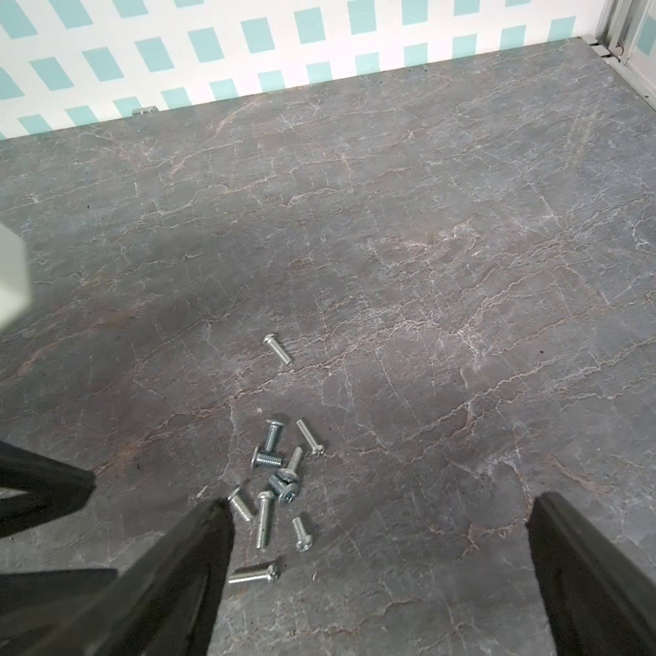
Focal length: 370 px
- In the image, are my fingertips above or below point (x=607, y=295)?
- In the image, the fingertips are below point (x=607, y=295).
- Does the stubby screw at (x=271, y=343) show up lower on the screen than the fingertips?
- No.
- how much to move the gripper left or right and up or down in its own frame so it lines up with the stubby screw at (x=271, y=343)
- Move the gripper 7.0 cm left and 3.0 cm down.
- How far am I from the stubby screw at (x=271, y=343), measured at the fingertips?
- It's 15.9 cm.
